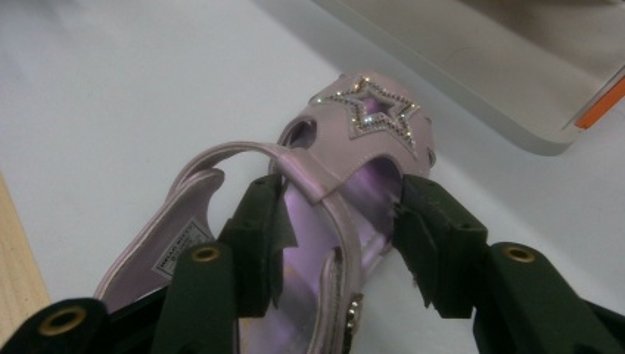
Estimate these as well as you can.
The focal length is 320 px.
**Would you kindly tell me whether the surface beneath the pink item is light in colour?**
Yes, it is.

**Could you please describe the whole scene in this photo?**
A pale pink sandal with a sparkly star on its toe is on a white surface, with the dark jaws of a gripper on either side of it. Part of a light-coloured tray or box with an orange patch is at the top right. A strip of wood-coloured material shows at the left edge.

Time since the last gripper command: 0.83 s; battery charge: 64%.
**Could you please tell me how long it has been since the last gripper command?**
It has been 0.83 s since the last gripper command.

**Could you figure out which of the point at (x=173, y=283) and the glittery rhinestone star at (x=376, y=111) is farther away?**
glittery rhinestone star at (x=376, y=111)

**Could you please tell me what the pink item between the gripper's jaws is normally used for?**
Wearing on a foot

